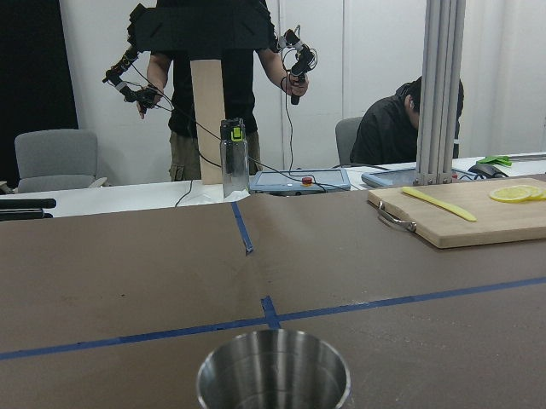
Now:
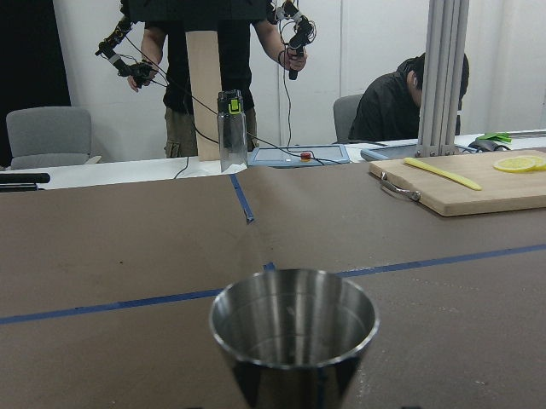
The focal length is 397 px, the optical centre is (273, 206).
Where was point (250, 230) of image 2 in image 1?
[249, 262]
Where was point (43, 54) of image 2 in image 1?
[52, 78]
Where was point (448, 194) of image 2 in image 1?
[443, 226]
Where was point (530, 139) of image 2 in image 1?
[530, 162]
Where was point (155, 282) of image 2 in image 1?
[155, 316]
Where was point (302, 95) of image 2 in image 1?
[305, 117]
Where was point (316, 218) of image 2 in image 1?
[313, 249]
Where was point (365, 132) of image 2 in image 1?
[365, 154]
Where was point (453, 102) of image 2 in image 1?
[449, 130]
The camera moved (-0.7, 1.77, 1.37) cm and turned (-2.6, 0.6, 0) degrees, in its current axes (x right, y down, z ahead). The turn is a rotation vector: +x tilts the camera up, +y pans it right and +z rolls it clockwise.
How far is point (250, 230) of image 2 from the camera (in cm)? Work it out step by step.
In image 1: (249, 262)
Lens distortion: small
With the camera's turn undone = (249, 262) rotated by (2.6, -0.6, 0) degrees = (245, 244)
Parallax in y = 244 − 230 = 14 px
Pixels from centre = 244 − 206 = 38 px
Depth = (focal length × move down − pixels from centre × move ahead) ÷ parallax = (397 × 1.77 − 38 × 1.37) ÷ 14 = (702.69 − 52.06) ÷ 14 = 650.63 ÷ 14 = 46.5 cm
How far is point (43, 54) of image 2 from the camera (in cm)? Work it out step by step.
In image 1: (52, 78)
Lens distortion: small
With the camera's turn undone = (52, 78) rotated by (2.6, -0.6, 0) degrees = (43, 57)
Parallax in y = 57 − 54 = 3 px, too small to triangulate
Depth ≈ 213.6 cm
